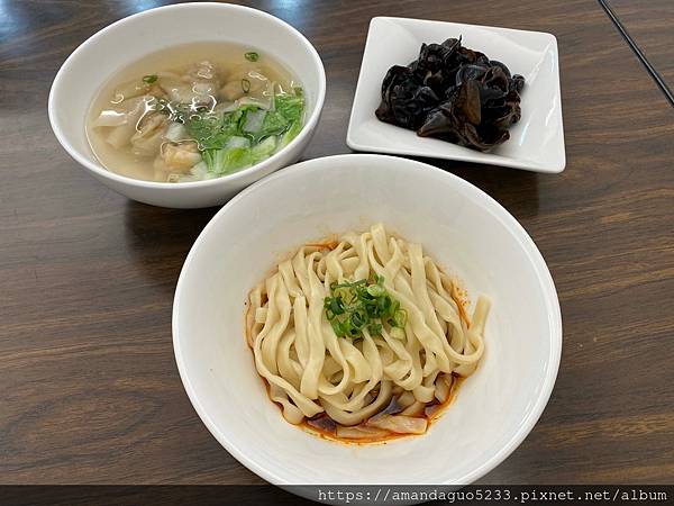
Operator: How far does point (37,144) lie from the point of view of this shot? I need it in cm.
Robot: 58 centimeters
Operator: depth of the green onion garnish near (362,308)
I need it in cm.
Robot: 48 centimeters
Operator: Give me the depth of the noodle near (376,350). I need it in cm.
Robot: 48 centimeters
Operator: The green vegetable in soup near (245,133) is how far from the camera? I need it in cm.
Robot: 55 centimeters
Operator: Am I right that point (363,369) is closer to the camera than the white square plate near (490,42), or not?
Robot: Yes
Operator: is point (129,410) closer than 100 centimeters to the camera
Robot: Yes
